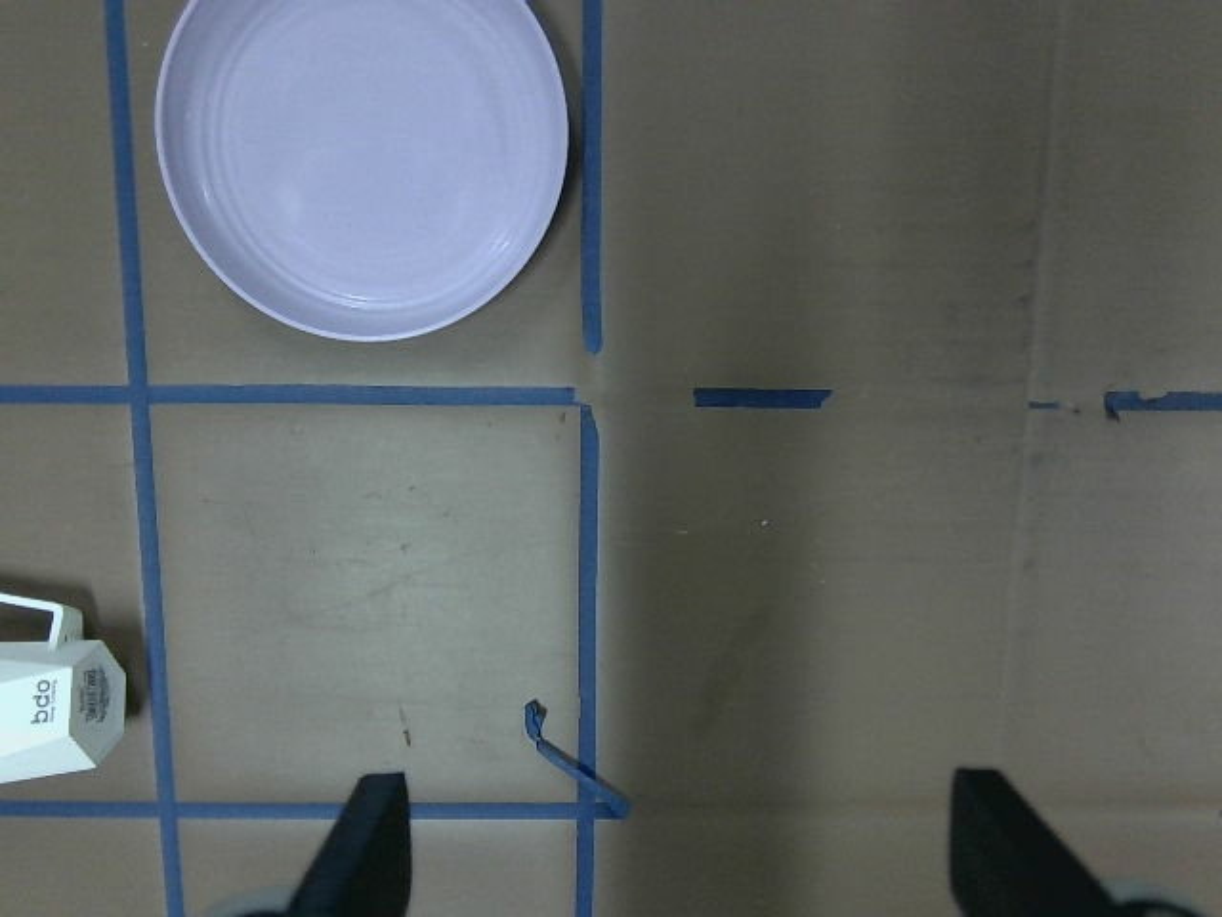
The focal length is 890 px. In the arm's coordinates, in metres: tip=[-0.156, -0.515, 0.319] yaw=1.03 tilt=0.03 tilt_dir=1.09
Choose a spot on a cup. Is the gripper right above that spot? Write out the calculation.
Cup: pixel (62, 686)
Where the gripper would land: (628, 501)
Error right in the picture ≈ -0.283 m
Error up in the picture ≈ -0.077 m
Picture right, in the arm's axes = (cos(yaw), sin(yaw)) = (cos(1.03), sin(1.03)) = (0.515, 0.857)
Picture up, in the arm's axes = (-sin(yaw), cos(yaw)) = (-0.857, 0.515)
Move = error right × picture right + error up × picture up = -0.283 × (0.515, 0.857) + (-0.077) × (-0.857, 0.515) = (-0.080, -0.282) m
New position = tip + move = (-0.156, -0.515) + (-0.080, -0.282) = (-0.236, -0.797) m
Length of the move = √((-0.080)² + (-0.282)²) = 0.293 m
Lined up (within 0.02 m)? 0.293 ≥ 0.02, so no
